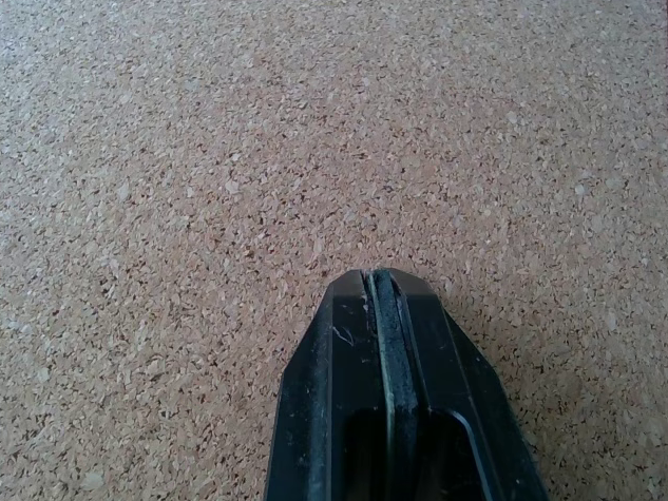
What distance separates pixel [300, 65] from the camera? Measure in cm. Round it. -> 14 centimetres
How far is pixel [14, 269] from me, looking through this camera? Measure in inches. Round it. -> 5 inches
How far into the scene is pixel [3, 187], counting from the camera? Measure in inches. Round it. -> 5 inches
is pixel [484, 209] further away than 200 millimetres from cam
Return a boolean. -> false
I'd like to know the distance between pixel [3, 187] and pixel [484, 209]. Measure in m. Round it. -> 0.15 metres
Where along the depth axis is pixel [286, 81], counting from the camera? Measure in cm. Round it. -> 14 centimetres
